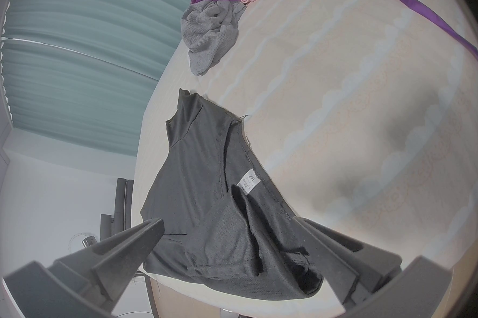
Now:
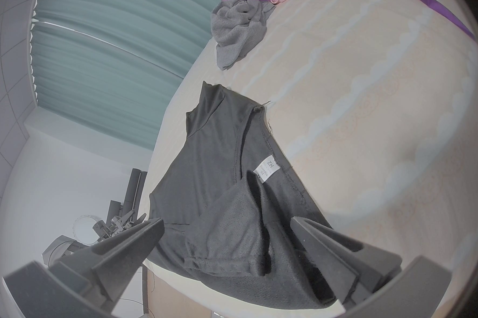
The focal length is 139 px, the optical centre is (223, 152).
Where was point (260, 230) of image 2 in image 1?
[249, 237]
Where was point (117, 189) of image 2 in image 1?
[106, 202]
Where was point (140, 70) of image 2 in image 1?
[114, 77]
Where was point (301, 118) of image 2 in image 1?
[276, 132]
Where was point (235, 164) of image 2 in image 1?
[220, 177]
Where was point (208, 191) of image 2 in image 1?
[198, 203]
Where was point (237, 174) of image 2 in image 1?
[223, 186]
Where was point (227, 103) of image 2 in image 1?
[205, 114]
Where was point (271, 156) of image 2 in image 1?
[252, 170]
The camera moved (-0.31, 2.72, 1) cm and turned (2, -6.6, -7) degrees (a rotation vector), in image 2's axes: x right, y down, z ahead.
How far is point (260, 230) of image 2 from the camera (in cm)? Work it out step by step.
In image 1: (249, 237)
Lens distortion: too large to triangulate
Depth by eye ≈ 11.5 cm
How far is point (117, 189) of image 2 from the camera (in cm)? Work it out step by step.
In image 1: (106, 202)
Lens distortion: too large to triangulate
Depth by eye ≈ 191.2 cm
